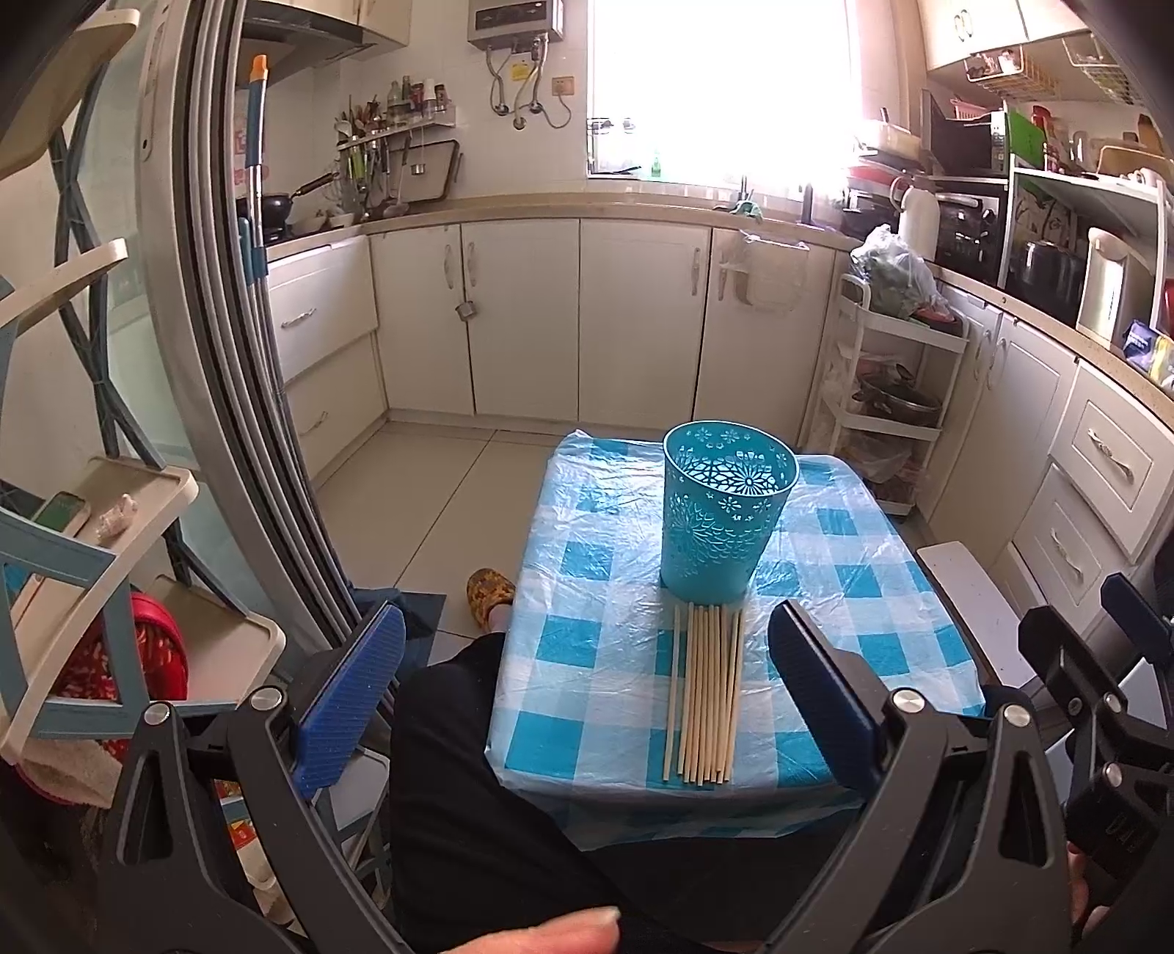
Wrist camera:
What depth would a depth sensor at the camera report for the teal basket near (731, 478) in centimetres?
46.1cm
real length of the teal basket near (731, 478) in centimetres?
18.9cm
